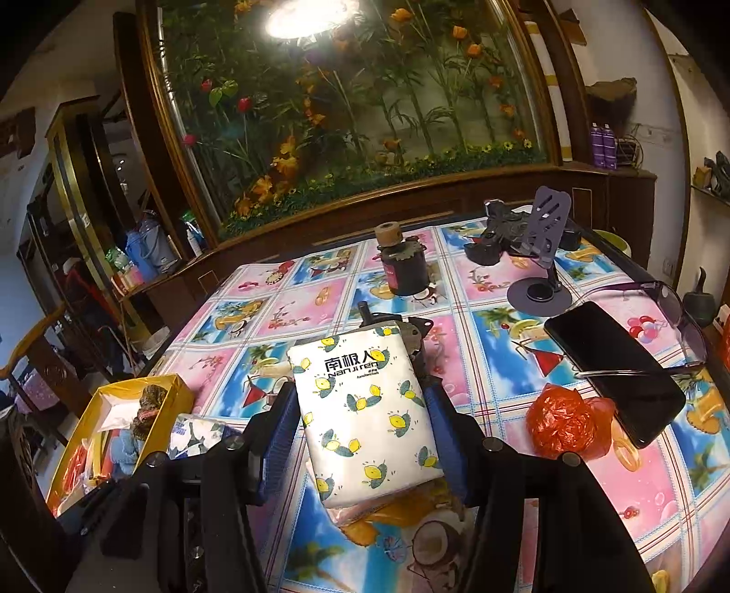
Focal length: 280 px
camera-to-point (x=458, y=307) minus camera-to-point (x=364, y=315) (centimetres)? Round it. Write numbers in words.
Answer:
Eleven centimetres
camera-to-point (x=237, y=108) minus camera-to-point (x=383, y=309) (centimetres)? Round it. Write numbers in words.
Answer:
Sixty-three centimetres
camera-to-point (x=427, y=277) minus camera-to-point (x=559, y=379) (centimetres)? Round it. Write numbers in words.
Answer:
Eighteen centimetres
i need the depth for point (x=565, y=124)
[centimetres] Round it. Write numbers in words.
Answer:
Eighty-nine centimetres
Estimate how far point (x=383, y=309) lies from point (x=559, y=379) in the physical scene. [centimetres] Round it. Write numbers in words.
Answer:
Twenty-three centimetres
